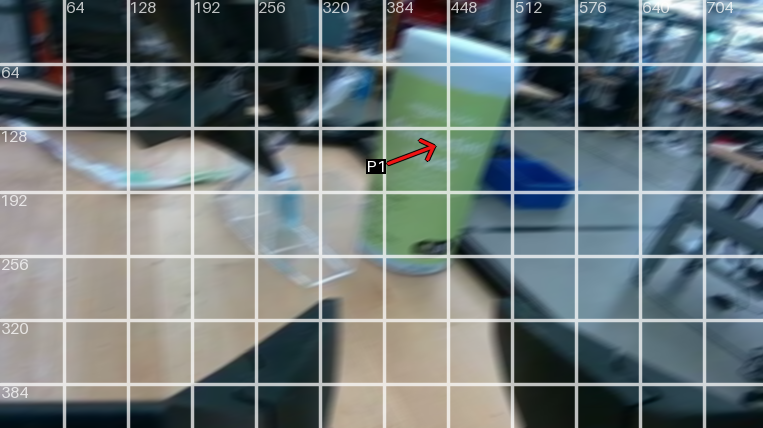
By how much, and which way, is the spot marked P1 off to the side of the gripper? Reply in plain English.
The left-right offset of the spot marked P1 with respect to the end effector is 38 millimetres right.
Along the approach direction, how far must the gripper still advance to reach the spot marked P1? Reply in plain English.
Ignoring sideways offset, the spot marked P1 is ahead of the fingertips along the tool axis by 268 millimetres.
